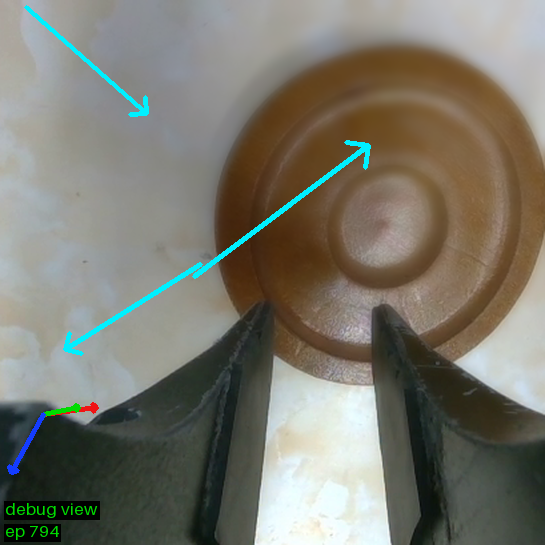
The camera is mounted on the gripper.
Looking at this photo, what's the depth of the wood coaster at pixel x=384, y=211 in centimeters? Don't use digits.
Seventeen centimetres
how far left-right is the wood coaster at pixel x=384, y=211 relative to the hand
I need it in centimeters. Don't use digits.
Two centimetres right
